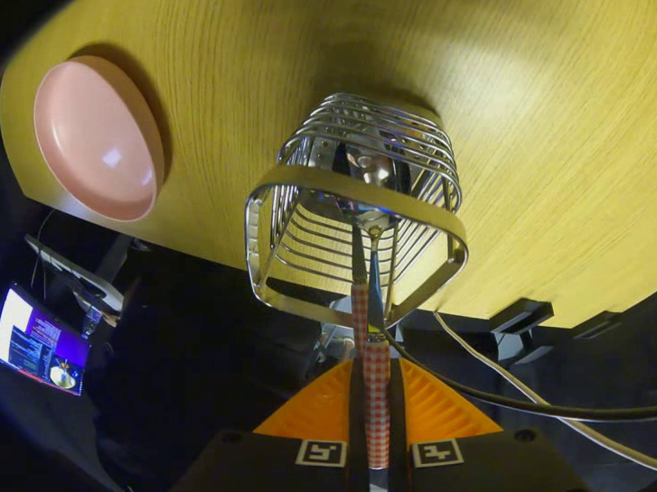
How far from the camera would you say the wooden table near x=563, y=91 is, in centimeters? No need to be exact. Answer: 10 cm
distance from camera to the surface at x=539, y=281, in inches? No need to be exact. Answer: 10 in
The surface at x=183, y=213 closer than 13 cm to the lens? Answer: no
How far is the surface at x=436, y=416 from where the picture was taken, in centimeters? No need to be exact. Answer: 8 cm
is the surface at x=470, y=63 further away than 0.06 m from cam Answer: yes
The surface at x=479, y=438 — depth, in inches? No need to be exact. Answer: 2 in
